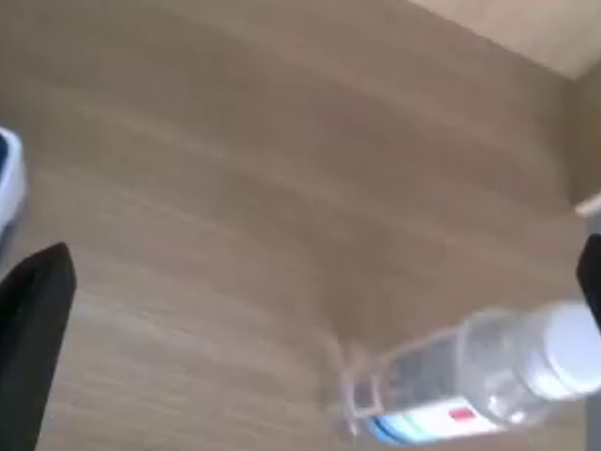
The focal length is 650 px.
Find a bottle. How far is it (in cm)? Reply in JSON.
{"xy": [479, 378], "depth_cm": 27.5}
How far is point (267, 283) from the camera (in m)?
0.449
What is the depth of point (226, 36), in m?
0.486
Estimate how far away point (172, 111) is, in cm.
45.5
